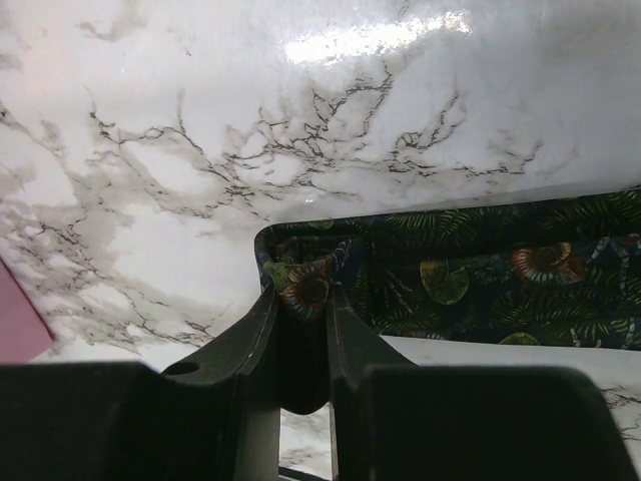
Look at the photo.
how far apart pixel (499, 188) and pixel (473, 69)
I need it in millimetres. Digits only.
42
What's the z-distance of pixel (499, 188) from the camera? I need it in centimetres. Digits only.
14.0
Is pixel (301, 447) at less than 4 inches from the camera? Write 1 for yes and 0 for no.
0
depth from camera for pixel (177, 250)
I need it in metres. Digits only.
0.207
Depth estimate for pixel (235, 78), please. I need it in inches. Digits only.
6.2
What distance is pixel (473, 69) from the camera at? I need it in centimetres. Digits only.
12.8
